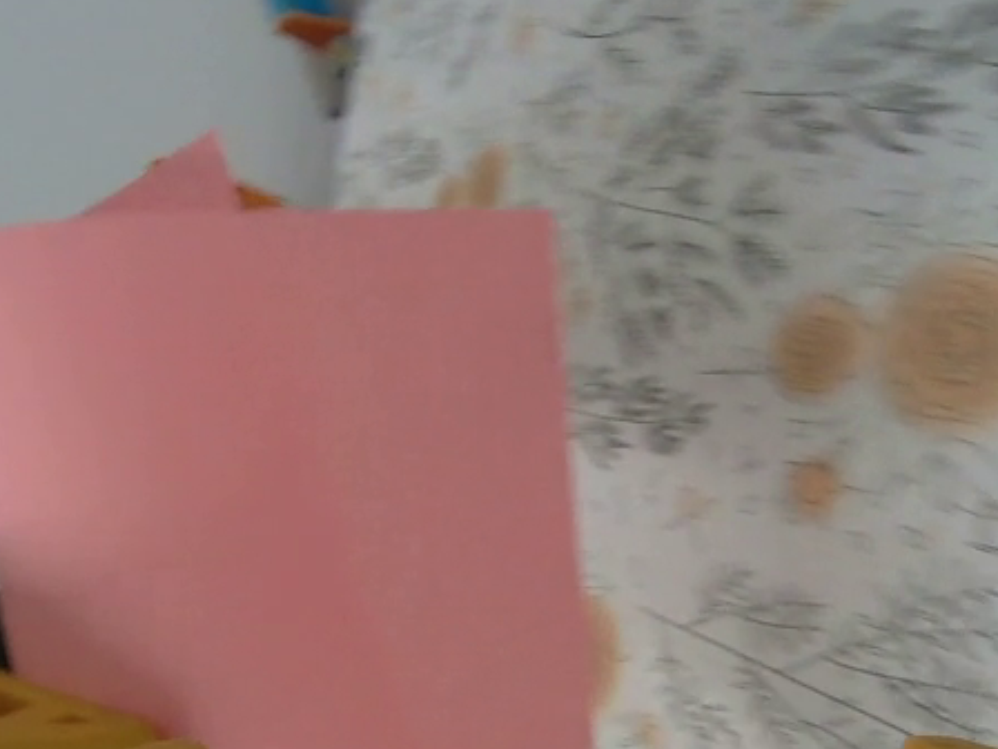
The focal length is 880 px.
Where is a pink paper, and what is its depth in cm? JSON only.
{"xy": [277, 518], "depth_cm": 13.8}
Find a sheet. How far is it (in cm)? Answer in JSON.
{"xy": [901, 195], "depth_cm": 21.7}
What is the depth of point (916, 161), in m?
0.214
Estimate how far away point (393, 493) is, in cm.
13.9
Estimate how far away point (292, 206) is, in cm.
65.8
